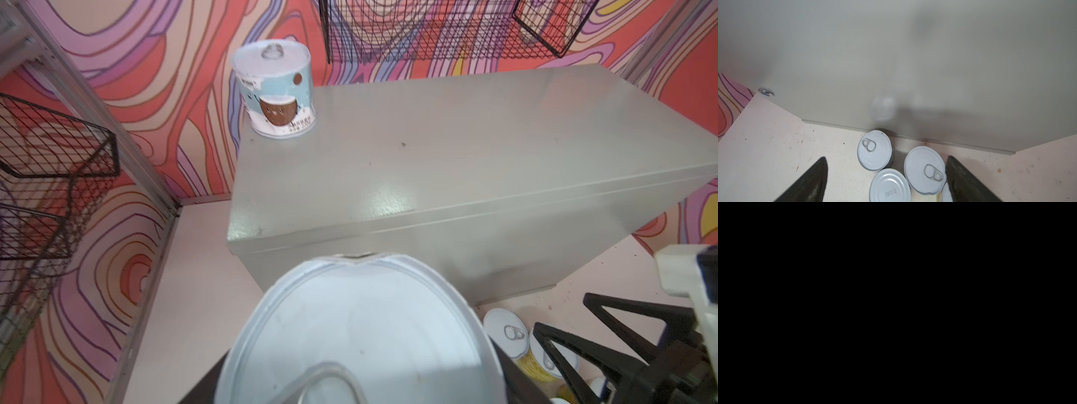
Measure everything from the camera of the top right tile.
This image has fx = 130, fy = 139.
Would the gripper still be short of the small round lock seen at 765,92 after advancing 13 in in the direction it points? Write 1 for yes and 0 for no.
0

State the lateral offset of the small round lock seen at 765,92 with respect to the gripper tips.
left: 227 mm

